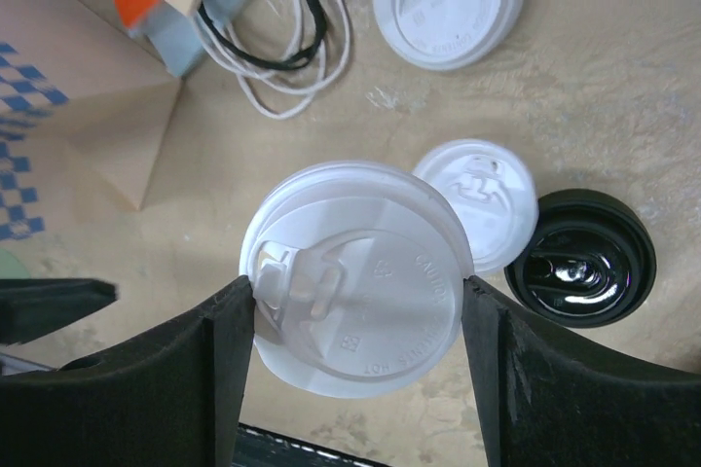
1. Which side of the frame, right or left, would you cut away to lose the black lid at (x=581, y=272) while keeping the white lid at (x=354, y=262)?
right
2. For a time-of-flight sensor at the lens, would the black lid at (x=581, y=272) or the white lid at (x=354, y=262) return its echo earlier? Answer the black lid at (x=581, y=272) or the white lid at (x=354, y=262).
the white lid
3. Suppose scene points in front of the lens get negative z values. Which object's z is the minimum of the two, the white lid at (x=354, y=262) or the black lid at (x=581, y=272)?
the black lid
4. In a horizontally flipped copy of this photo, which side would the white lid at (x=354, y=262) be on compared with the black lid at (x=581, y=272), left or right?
right
